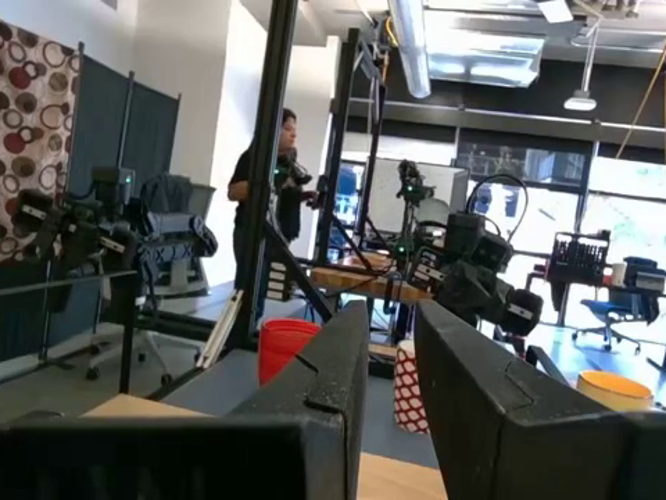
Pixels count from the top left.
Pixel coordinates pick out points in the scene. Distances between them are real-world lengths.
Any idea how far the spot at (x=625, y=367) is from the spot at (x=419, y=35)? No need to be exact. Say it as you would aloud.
nine feet
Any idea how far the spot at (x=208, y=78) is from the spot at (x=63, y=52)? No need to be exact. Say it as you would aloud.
four feet
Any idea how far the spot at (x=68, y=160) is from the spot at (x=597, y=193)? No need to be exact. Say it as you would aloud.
thirteen feet
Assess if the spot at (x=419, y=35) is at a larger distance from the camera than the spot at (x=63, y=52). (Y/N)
Y
